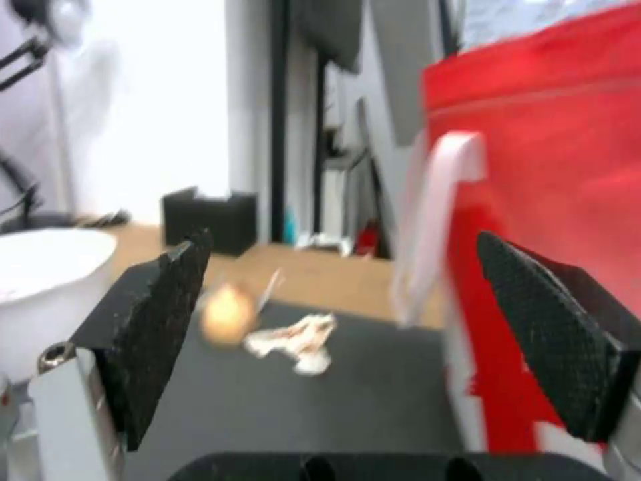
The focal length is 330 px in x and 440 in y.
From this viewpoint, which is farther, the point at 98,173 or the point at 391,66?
the point at 391,66

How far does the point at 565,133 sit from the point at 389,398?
30.7cm

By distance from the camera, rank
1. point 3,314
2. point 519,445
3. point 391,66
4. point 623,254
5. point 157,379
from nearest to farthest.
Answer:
1. point 157,379
2. point 623,254
3. point 519,445
4. point 3,314
5. point 391,66

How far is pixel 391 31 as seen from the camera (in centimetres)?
169.9

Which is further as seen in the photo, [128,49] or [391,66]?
[391,66]

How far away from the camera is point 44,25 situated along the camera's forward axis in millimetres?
690

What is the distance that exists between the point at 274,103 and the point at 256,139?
0.124m

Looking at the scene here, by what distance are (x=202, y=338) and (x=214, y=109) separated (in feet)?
1.713

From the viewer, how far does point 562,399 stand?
83 millimetres

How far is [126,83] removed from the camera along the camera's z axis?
89.1 cm

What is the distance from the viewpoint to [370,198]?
298.4cm

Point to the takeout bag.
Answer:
[547,167]

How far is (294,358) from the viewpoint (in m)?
0.455

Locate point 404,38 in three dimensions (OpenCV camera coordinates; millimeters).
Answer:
(419, -752, 1636)

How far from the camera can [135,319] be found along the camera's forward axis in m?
0.079

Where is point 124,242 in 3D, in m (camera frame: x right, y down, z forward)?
(-0.501, 0.012, 0.817)

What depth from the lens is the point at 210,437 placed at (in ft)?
1.123

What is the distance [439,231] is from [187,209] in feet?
2.218
